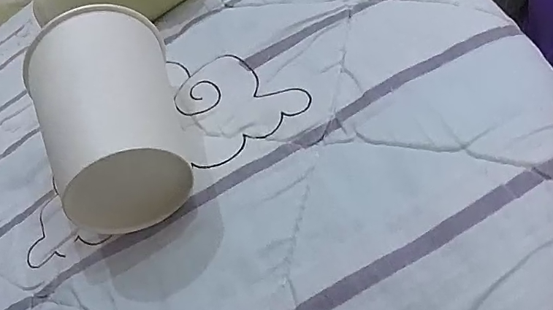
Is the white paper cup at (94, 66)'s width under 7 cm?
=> yes
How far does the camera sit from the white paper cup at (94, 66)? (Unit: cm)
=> 17.1 cm
